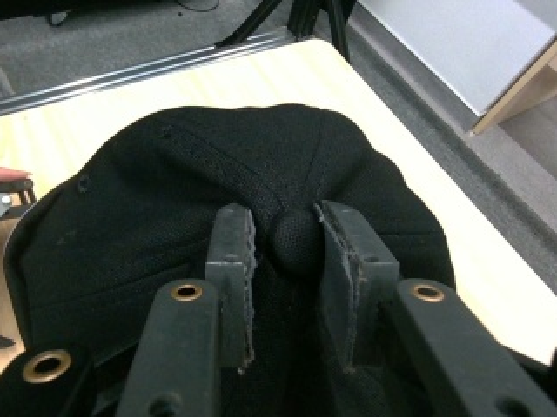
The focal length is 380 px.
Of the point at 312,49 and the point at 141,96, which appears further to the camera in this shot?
the point at 312,49

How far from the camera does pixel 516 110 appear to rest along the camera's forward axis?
1.509m

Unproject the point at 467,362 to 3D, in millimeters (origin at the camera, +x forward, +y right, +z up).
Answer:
(55, 26, -22)

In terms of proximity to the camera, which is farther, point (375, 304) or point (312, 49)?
point (312, 49)

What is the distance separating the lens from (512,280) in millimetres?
436

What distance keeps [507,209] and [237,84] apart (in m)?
1.196

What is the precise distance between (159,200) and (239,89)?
15.46 inches

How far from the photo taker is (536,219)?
134.0 centimetres

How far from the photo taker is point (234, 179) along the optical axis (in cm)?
11.7

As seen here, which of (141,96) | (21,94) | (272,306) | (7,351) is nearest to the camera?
(272,306)

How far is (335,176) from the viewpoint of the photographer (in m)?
0.127

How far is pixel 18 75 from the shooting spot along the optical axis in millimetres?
1186

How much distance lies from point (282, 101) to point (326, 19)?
1.409 meters

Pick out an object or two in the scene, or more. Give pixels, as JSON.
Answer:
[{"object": "cloth", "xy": [173, 200]}]

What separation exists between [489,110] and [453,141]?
0.154m

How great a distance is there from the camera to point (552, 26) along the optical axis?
3.723 feet

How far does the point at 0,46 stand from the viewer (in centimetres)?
122.7

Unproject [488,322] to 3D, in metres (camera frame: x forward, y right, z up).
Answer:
(0.404, 0.216, -0.118)
